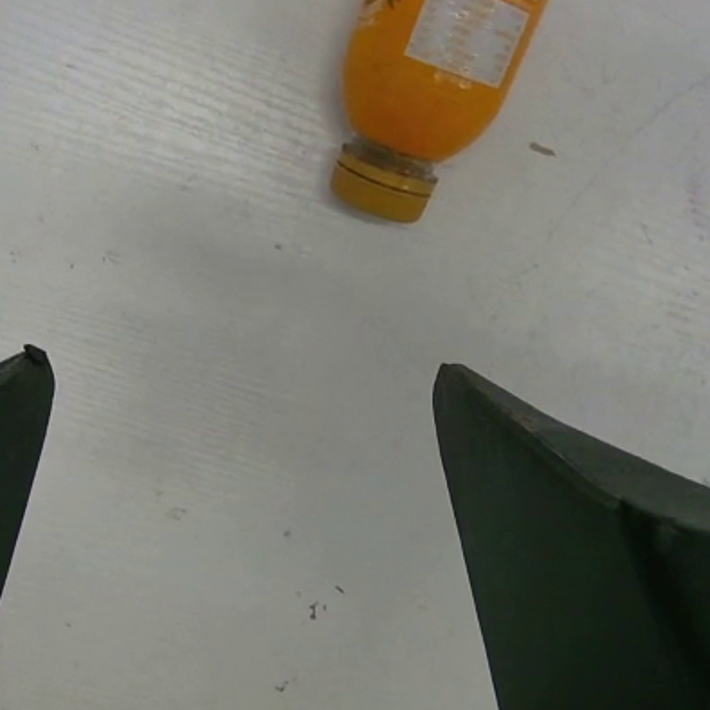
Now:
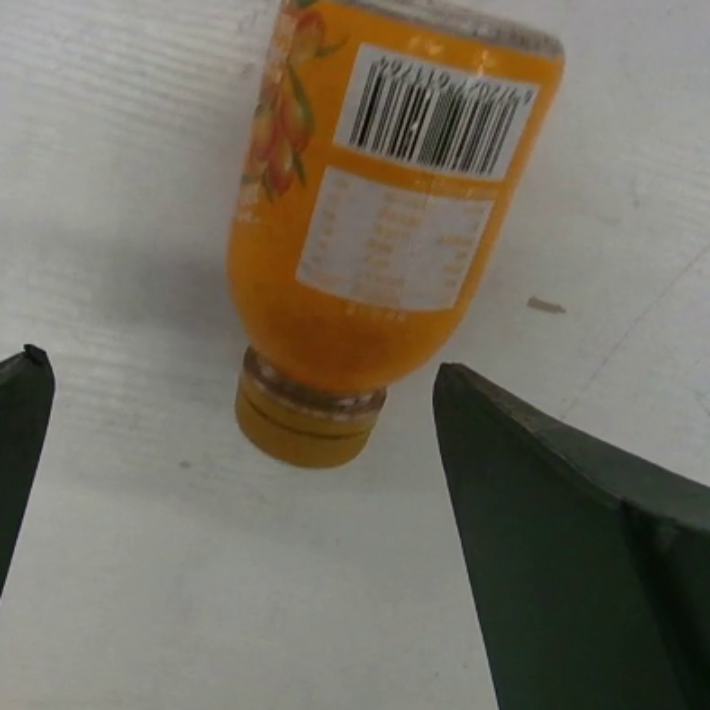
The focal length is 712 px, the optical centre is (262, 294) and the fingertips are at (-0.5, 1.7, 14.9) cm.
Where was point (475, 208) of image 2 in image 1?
[519, 14]
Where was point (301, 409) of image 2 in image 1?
[385, 170]
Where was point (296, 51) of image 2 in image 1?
out of view
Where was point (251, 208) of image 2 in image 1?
[374, 15]
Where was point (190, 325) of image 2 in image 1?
[294, 138]
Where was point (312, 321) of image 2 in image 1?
[410, 88]
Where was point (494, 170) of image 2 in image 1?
out of view
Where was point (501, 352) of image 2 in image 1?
[510, 180]
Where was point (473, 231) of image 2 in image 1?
[516, 31]
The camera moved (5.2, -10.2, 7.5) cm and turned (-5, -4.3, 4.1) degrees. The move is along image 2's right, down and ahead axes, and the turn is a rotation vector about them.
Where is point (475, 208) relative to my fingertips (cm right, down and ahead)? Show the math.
In image 1: (519, 14)
Lens distortion: small
Without the rotation = (519, 14) rotated by (5, 4.3, -4.1) degrees = (569, -92)
Shift in y = -92 − 208 = -300 px
Pixels from centre = -92 − 294 = -386 px
Depth = (focal length × move down − pixels from centre × move ahead) / shift = (712 × (-10.2) − (-386) × 7.5) / (-300) = (-7262.4 − (-2895)) / (-300) = -4367.4 / (-300) = 14.6 cm
Right of the camera = (x − centre x) × depth / focal length = (475 − 262) × 14.6 / 712 = 4.4 cm
Down from the camera = (y − centre y) × depth / focal length = (208 − 294) × 14.6 / 712 = -1.8 cm
From the fingertips = (right, down, depth) − fingertips = (4.4, -1.8, 14.6) − (-0.5, 1.7, 14.9) = (4.9, -3.5, -0.3) cm
If I closed now, would that point be between the fingertips? no
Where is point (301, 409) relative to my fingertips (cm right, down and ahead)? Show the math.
In image 1: (385, 170)
Lens distortion: small
Without the rotation = (385, 170) rotated by (5, 4.3, -4.1) degrees = (432, 92)
Shift in y = 92 − 409 = -317 px
Pixels from centre = 92 − 294 = -202 px
Depth = (focal length × move down − pixels from centre × move ahead) / shift = (712 × (-10.2) − (-202) × 7.5) / (-317) = (-7262.4 − (-1515)) / (-317) = -5747.4 / (-317) = 18.1 cm
Right of the camera = (x − centre x) × depth / focal length = (301 − 262) × 18.1 / 712 = 1.0 cm
Down from the camera = (y − centre y) × depth / focal length = (409 − 294) × 18.1 / 712 = 2.9 cm
From the fingertips = (right, down, depth) − fingertips = (1.0, 2.9, 18.1) − (-0.5, 1.7, 14.9) = (1.5, 1.2, 3.2) cm
If I closed now, would that point be between the fingertips? no
